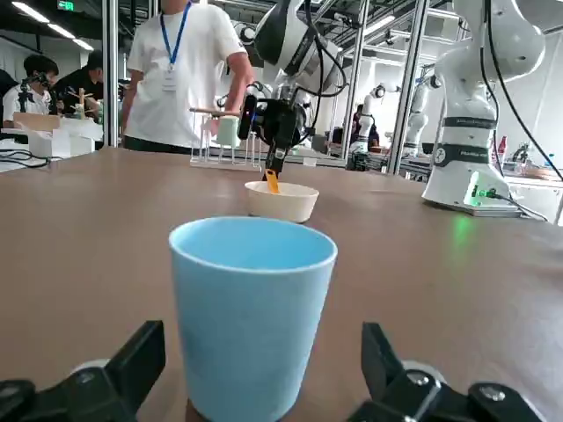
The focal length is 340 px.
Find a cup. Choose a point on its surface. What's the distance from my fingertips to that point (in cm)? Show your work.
Where the fingertips would meet: at (264, 326), depth ≈ 15.6 cm
Cup: at (251, 317), depth ≈ 13.1 cm
Ahead = object depth − fingertip depth = 13.1 − 15.6 = -2.5 cm
Right of the fingertips ≈ -0.4 cm
Down from the fingertips ≈ -1.1 cm
Total distance = √(ahead² + right² + down²) = √((-2.5)² + (-0.4)² + (-1.1)²) = 2.8 cm
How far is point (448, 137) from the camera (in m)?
0.781
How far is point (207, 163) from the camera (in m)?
1.076
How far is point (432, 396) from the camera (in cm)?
8.8
